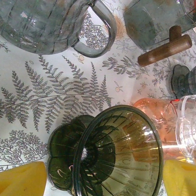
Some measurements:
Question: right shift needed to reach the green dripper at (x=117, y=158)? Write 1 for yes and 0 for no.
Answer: 1

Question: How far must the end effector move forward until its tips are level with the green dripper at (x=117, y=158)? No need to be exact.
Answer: Approximately 0.09 meters.

